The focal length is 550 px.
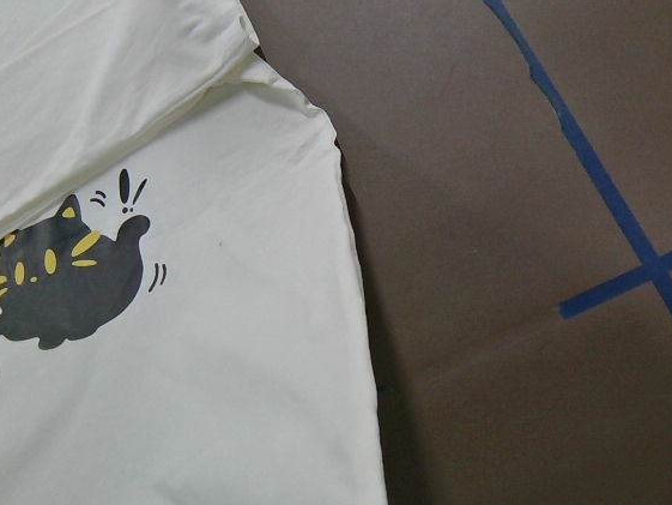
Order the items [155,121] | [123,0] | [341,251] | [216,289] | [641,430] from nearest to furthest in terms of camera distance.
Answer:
[641,430]
[341,251]
[216,289]
[155,121]
[123,0]

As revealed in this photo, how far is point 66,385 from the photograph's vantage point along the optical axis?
1.307 feet

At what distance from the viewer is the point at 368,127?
0.379 m

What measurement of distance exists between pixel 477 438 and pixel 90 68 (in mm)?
399

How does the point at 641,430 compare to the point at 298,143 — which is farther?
the point at 298,143

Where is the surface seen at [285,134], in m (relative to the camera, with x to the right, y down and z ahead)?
(-0.036, -0.083, 0.393)

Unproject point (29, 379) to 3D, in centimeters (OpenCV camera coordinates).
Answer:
(-22.5, 9.3, 40.9)

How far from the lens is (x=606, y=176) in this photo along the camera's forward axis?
333 mm

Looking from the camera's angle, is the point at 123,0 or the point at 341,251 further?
the point at 123,0

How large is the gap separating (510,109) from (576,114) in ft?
0.130

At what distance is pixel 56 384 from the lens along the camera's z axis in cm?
40.0

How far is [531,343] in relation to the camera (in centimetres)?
33.0

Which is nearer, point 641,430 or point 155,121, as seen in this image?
point 641,430

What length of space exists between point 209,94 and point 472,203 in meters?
0.212

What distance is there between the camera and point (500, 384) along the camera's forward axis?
0.332 m

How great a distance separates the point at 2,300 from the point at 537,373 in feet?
1.301

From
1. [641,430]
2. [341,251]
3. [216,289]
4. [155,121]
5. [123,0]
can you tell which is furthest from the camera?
[123,0]

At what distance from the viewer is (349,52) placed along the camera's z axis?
15.45 inches

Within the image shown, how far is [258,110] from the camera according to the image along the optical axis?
40.2 cm

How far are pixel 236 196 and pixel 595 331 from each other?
256mm

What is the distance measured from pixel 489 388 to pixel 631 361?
0.265 ft

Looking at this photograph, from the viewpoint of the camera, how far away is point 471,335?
340 millimetres

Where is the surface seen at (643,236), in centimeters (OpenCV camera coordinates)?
(18.0, -0.9, 32.2)
